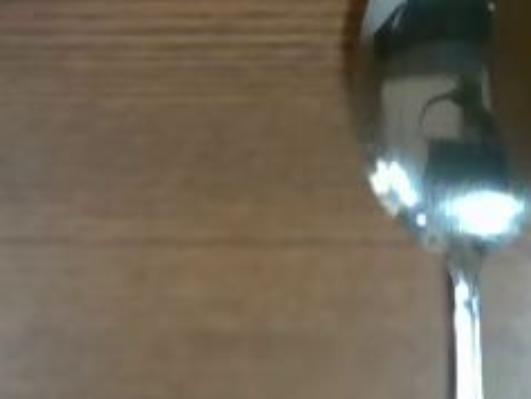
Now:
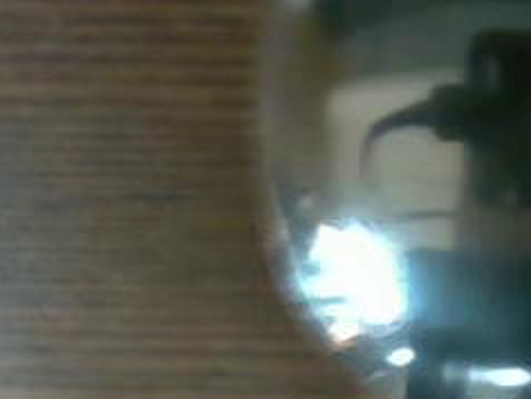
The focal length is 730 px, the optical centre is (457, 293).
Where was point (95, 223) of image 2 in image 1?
[269, 163]
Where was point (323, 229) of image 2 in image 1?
[377, 164]
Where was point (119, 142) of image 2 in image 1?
[283, 125]
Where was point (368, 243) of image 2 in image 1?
[398, 170]
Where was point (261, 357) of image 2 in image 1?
[345, 230]
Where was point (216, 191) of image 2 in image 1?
[326, 147]
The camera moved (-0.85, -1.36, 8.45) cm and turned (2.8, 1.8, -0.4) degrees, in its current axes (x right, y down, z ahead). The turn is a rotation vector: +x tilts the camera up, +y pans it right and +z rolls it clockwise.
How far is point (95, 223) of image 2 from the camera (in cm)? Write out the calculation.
Same point in image 1: (269, 163)
Lens distortion: small
With the camera's turn undone = (269, 163) rotated by (-2.8, -1.8, 0.4) degrees = (247, 197)
Parallax in x = 247 - 95 = 152 px
Pixels from centre = 247 - 457 = -210 px
Depth = (focal length × move right - pixels from centre × move ahead) / parallax = (730 × (-0.85) - (-210) × 8.45) / 152 = (-620.5 - (-1774.5)) / 152 = 1154 / 152 = 7.6 cm
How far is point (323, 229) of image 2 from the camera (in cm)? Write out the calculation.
Same point in image 1: (377, 164)
Lens distortion: small
With the camera's turn undone = (377, 164) rotated by (-2.8, -1.8, 0.4) degrees = (355, 199)
Parallax in x = 355 - 323 = 32 px
Pixels from centre = 355 - 457 = -102 px
Depth = (focal length × move right - pixels from centre × move ahead) / parallax = (730 × (-0.85) - (-102) × 8.45) / 32 = (-620.5 - (-861.9)) / 32 = 241.4 / 32 = 7.5 cm
